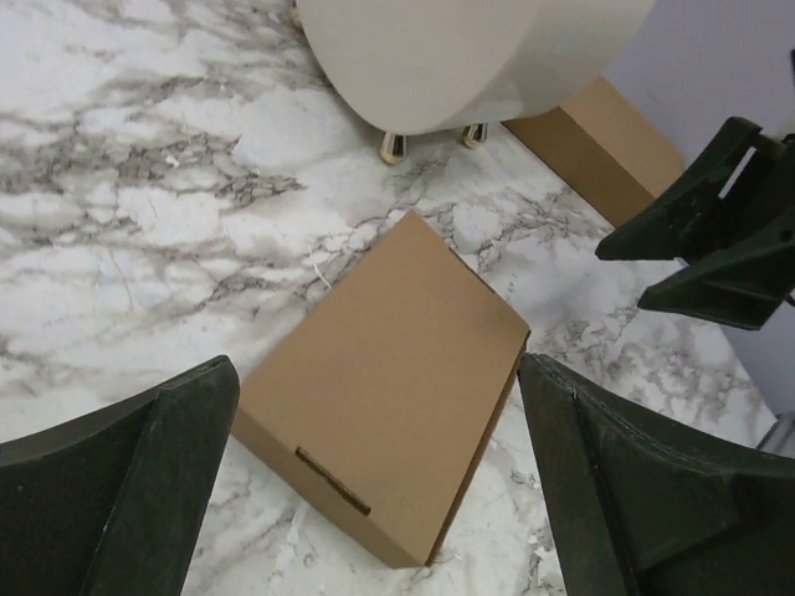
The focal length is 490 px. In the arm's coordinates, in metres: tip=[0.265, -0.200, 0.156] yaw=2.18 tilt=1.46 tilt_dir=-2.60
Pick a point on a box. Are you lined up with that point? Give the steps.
Box: pixel (374, 406)
Spot straight below the gripper: (242, 467)
Error right in the picture ≈ 0.059 m
Error up in the picture ≈ 0.034 m
Picture right, in the arm's axes = (cos(yaw), sin(yaw)) = (cos(2.18), sin(2.18)) = (-0.572, 0.820)
Picture up, in the arm's axes = (-sin(yaw), cos(yaw)) = (-0.820, -0.572)
Move = error right × picture right + error up × picture up = 0.059 × (-0.572, 0.820) + 0.034 × (-0.820, -0.572) = (-0.062, 0.029) m
Goal = tip + move = (0.265, -0.200) + (-0.062, 0.029) = (0.203, -0.171) m
Length of the move = √((-0.062)² + 0.029²) = 0.068 m
Lined up (within 0.02 m)? 0.068 ≥ 0.02, so no
